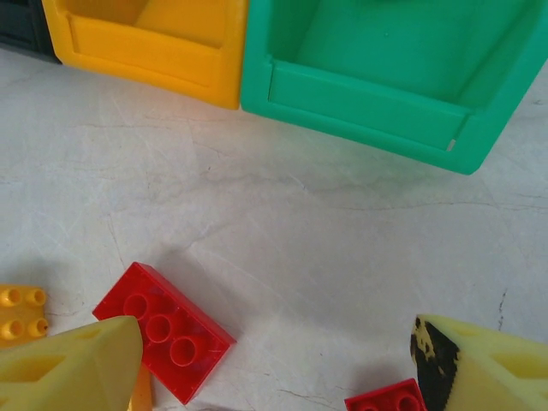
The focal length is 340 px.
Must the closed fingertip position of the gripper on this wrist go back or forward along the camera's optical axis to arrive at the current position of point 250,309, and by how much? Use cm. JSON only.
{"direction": "forward", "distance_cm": 8.4}

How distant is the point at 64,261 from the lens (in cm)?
19.7

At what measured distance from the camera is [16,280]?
19.7cm

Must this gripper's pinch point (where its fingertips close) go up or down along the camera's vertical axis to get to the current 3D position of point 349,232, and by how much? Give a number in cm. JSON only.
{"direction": "up", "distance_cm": 2.1}

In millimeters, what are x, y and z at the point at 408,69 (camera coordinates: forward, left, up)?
(204, -84, 83)

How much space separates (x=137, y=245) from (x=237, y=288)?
65 millimetres

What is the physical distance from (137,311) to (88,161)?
109mm

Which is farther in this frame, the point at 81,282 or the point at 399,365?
the point at 81,282

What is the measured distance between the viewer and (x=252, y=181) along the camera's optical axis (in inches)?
7.79

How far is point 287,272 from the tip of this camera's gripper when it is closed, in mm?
88

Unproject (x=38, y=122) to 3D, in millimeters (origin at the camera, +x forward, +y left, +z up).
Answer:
(229, 160, 58)

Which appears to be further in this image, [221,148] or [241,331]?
[221,148]

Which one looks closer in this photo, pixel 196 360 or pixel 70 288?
pixel 196 360

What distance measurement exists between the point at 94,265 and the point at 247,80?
5.33 inches

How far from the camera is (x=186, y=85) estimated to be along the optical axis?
0.182 m

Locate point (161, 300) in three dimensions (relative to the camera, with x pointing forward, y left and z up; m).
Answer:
(0.165, 0.053, -0.046)

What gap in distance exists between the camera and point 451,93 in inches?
7.68

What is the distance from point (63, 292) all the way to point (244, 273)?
0.106 m

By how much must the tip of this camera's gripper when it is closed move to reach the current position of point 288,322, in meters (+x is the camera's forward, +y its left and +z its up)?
(0.080, -0.008, -0.024)

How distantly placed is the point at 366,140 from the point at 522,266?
0.332 feet

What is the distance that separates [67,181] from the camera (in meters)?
0.213

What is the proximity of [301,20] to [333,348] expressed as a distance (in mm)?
185

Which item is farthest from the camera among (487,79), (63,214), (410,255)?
(63,214)

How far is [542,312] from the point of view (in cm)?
16.0

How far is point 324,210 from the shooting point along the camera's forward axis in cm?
18.8

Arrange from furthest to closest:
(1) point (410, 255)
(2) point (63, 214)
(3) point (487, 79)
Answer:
(2) point (63, 214) → (1) point (410, 255) → (3) point (487, 79)

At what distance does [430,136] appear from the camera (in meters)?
0.155
